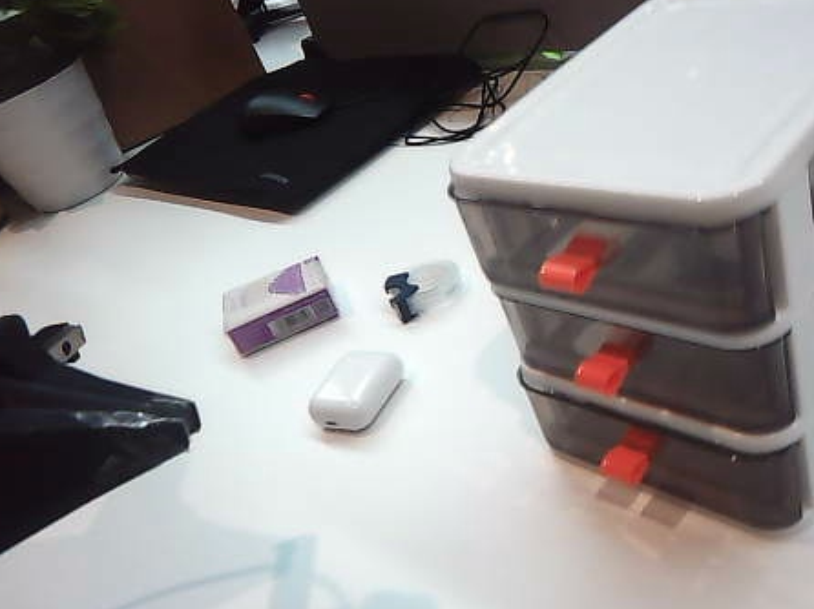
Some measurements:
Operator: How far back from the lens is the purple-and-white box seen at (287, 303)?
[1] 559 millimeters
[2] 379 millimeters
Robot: [1] 559 millimeters
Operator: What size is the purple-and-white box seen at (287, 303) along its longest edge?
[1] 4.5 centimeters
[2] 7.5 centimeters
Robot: [2] 7.5 centimeters
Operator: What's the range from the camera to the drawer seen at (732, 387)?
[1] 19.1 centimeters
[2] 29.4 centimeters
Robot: [2] 29.4 centimeters
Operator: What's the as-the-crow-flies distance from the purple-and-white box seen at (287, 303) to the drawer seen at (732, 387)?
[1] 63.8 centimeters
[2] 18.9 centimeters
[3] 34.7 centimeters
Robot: [3] 34.7 centimeters
